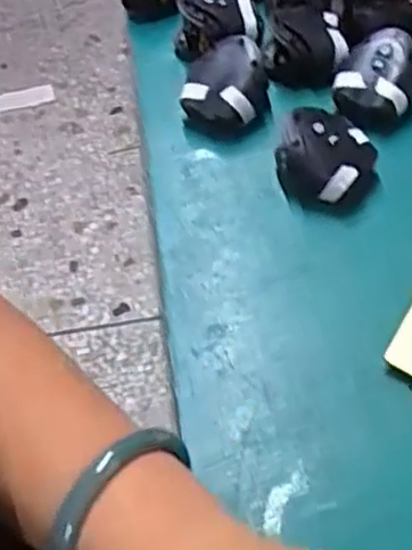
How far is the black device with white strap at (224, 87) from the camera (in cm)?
48.5
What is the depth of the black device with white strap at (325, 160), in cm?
44.7
